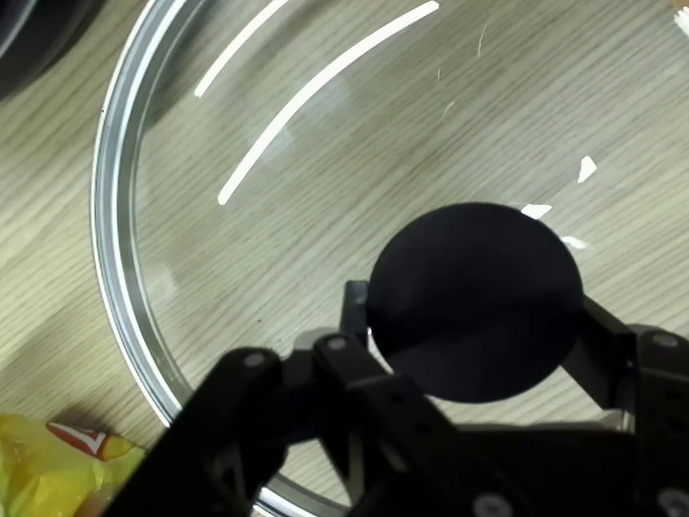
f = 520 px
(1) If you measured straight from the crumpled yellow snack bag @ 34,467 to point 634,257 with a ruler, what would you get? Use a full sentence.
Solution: The distance from the crumpled yellow snack bag @ 34,467 to point 634,257 is 282 mm.
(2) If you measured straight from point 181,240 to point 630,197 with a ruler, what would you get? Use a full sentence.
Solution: The distance from point 181,240 to point 630,197 is 206 mm.
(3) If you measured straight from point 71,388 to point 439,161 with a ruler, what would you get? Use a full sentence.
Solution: The distance from point 71,388 to point 439,161 is 225 mm.
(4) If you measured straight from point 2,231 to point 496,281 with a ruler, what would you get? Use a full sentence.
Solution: The distance from point 2,231 to point 496,281 is 244 mm.
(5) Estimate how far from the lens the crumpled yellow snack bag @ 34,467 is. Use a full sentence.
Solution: From where the picture was taken, the crumpled yellow snack bag @ 34,467 is about 238 mm away.
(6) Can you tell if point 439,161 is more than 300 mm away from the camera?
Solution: No.
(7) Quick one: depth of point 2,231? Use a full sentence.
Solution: The z-distance from the camera to point 2,231 is 264 mm.
